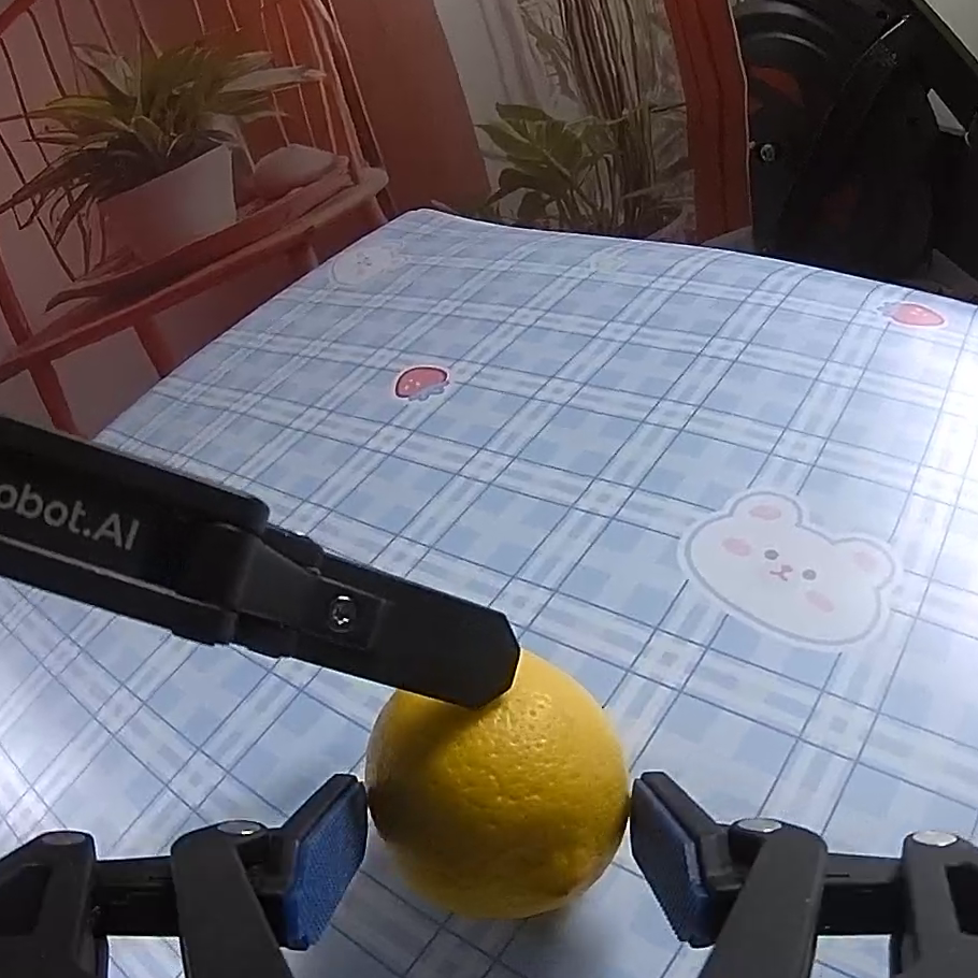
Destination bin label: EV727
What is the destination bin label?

EV727

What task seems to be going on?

Grasping a yellow fruit

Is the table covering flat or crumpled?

The table covering is lying flat.

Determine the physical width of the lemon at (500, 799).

4 cm

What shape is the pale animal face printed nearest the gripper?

It is a rounded bear head with two small round ears.

